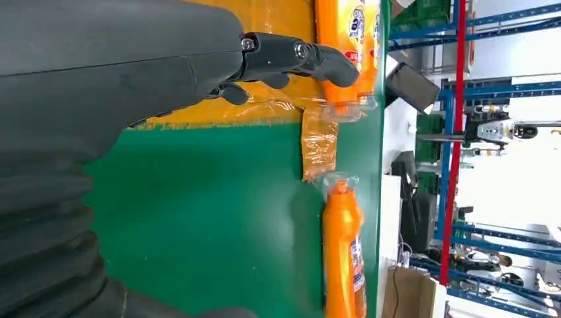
<question>What is the depth value of the surface at <162, 131>? No need to be exact.</question>
<answer>257 mm</answer>
<question>Is the surface at <147, 275> further away from the camera than the surface at <204, 212>?</question>
<answer>No</answer>
<question>Which one is closer to the lens, the bottle located at <344, 252> or the surface at <169, 243>, in this image? Not visible? Then just say "not visible".</question>
<answer>The surface at <169, 243></answer>
